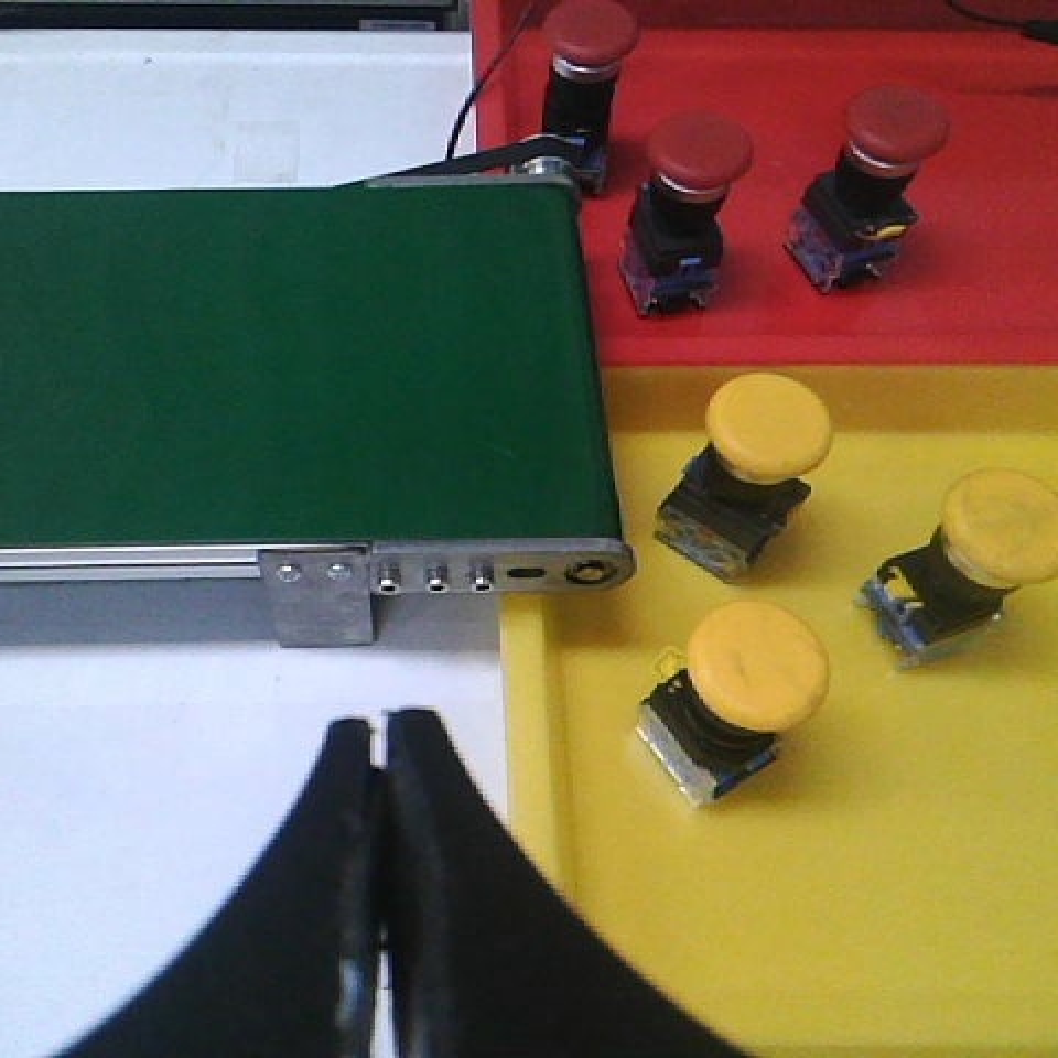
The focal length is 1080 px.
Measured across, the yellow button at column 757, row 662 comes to 0.04 m.
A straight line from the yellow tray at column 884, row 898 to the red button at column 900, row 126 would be 0.27 m long.
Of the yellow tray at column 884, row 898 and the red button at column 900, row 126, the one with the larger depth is the red button.
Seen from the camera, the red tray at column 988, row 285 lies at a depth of 0.46 m.
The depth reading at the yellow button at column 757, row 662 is 0.30 m.
